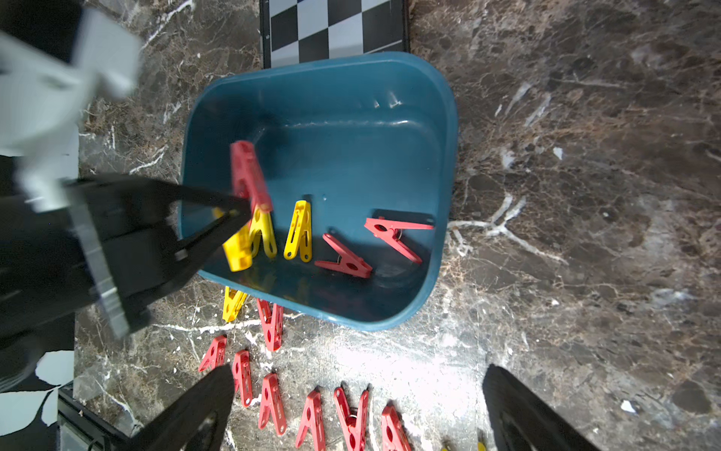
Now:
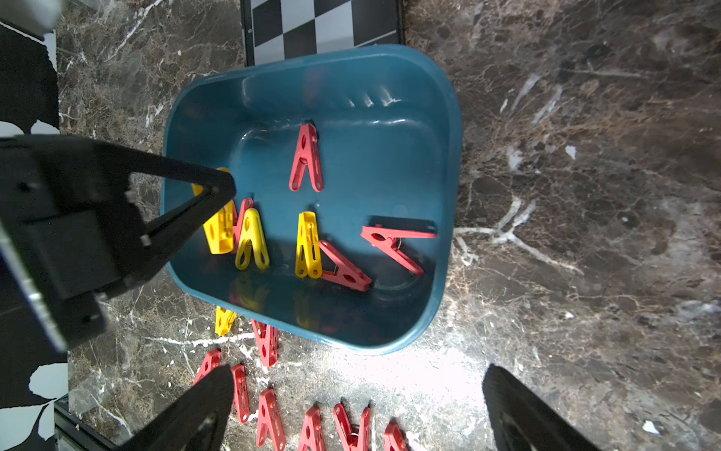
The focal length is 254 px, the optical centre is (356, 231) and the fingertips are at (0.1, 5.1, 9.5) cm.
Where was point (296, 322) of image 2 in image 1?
[301, 302]
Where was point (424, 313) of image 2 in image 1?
[419, 295]
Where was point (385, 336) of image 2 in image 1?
[382, 315]
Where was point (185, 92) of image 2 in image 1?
[204, 93]
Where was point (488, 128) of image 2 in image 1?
[484, 130]
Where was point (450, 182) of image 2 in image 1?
[446, 178]
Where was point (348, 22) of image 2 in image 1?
[358, 31]
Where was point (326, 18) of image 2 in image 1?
[339, 27]
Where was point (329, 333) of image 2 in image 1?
[331, 311]
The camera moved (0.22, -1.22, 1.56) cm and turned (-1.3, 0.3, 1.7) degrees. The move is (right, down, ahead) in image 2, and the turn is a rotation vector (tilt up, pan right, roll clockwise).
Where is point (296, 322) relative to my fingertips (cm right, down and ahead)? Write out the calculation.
Same point in image 1: (301, 302)
Lens distortion: small
Without the rotation = (301, 302) rotated by (1.3, -0.3, -1.7) degrees = (302, 298)
Disparity in y = 298 - 322 = -24 px
Pixels from centre = 298 - 231 = 67 px
Depth = (focal length * move down - pixels from centre * move ahead) / disparity = (254 * (-1.22) - 67 * 1.56) / (-24) = (-309.88 - 104.52) / (-24) = -414.4 / (-24) = 17.3 cm
Right of the camera ≈ -4.1 cm
Down from the camera ≈ 5.8 cm
From the fingertips = (right, down, depth) - fingertips = (-4.1, 5.8, 17.3) - (0.1, 5.1, 9.5) = (-4.2, 0.7, 7.8) cm
Between the fingers? no
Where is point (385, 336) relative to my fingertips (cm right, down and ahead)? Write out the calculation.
Same point in image 1: (382, 315)
Lens distortion: small
Without the rotation = (382, 315) rotated by (1.3, -0.3, -1.7) degrees = (383, 308)
Disparity in y = 308 - 336 = -28 px
Pixels from centre = 308 - 231 = 77 px
Depth = (focal length * move down - pixels from centre * move ahead) / disparity = (254 * (-1.22) - 77 * 1.56) / (-28) = (-309.88 - 120.12) / (-28) = -430 / (-28) = 15.4 cm
Right of the camera ≈ 1.8 cm
Down from the camera ≈ 5.9 cm
From the fingertips = (right, down, depth) - fingertips = (1.8, 5.9, 15.4) - (0.1, 5.1, 9.5) = (1.7, 0.8, 5.9) cm
Between the fingers? no
